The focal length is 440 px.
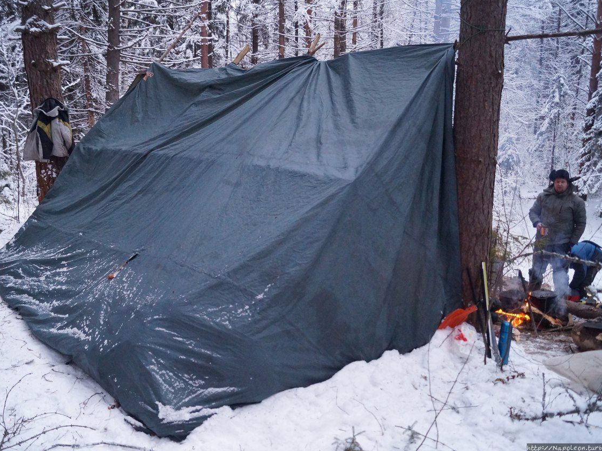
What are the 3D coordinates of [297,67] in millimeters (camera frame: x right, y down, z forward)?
(-34, -1592, 4383)

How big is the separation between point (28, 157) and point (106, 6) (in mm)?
5944

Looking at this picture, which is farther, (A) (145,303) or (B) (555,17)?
(B) (555,17)

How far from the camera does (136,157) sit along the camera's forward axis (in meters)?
4.64

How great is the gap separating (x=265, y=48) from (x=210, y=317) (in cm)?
1714

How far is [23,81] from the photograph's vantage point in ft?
42.4

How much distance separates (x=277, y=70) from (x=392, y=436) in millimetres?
3438

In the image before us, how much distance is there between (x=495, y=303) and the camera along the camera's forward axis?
13.7ft

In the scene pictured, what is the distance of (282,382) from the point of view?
2.82m

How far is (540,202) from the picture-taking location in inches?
219

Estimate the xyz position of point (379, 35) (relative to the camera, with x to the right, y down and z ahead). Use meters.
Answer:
(2.75, -6.65, 15.36)

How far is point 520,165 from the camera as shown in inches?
881

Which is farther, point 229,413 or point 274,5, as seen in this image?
point 274,5

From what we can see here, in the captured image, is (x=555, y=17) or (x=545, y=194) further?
(x=555, y=17)

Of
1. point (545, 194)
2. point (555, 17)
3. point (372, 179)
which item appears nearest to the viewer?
point (372, 179)

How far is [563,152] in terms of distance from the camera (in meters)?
21.5

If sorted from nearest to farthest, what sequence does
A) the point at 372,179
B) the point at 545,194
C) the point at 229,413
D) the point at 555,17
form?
the point at 229,413 < the point at 372,179 < the point at 545,194 < the point at 555,17

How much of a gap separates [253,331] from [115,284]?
1337 millimetres

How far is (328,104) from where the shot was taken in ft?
12.7

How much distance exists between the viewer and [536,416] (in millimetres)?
2555

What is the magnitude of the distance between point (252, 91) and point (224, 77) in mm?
542

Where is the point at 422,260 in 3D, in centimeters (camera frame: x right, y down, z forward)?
(95, 28, 347)

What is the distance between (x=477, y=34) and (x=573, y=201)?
269cm
